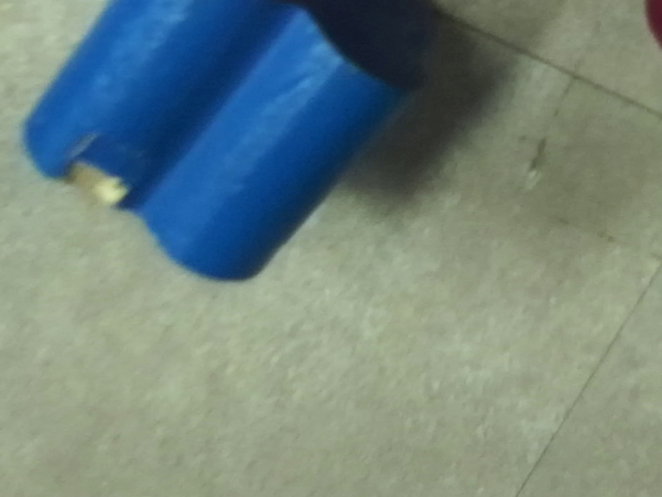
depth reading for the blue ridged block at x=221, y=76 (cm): 15.6
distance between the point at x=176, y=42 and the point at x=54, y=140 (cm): 2.2
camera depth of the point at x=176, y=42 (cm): 15.3
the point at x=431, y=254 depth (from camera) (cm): 20.5
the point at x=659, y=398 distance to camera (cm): 21.4
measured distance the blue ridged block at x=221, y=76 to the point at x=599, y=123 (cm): 6.4
